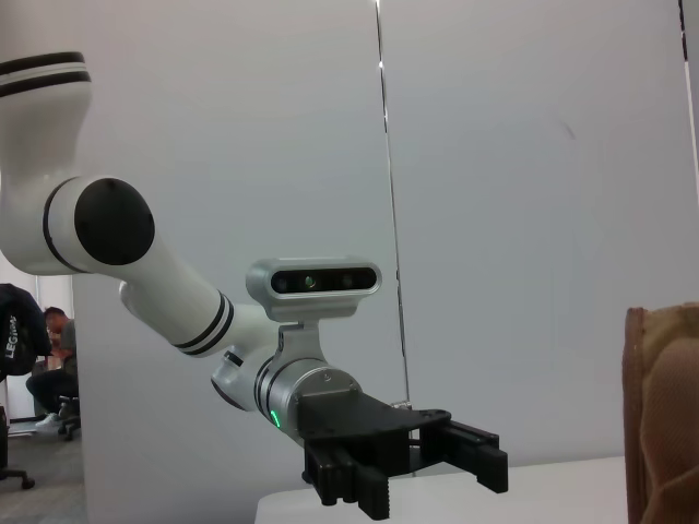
**In this picture, how far from the camera is the surface at (134, 179)? Report lengths in cm.**
82.2 cm.

**how far is it the surface at (425, 16) to the surface at (44, 390)
Report lengths in cm.**
Looks like 395.3 cm.

**Estimate how far from the lens the surface at (662, 262) is. Report lengths in cm.**
Approximately 85.8 cm.

**Between the surface at (44, 390) and the surface at (404, 112), which is nearer the lens?**
The surface at (404, 112), I think.

**Is the camera closer to the surface at (90, 189) than to the surface at (425, 16)? Write 1 for yes and 0 for no.**
1

**Where along the depth axis is the surface at (87, 336), counting from the camera? Report lengths in cm.**
80.6 cm from the camera.

